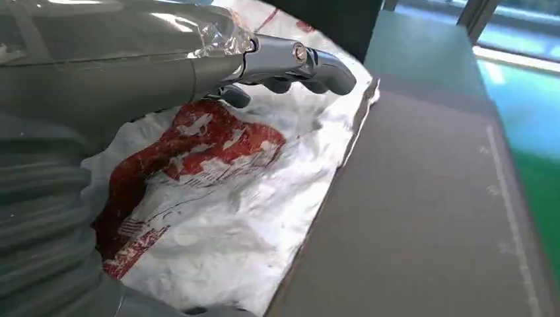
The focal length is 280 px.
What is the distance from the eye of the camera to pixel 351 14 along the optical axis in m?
0.252

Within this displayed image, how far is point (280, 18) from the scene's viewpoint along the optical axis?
0.836ft
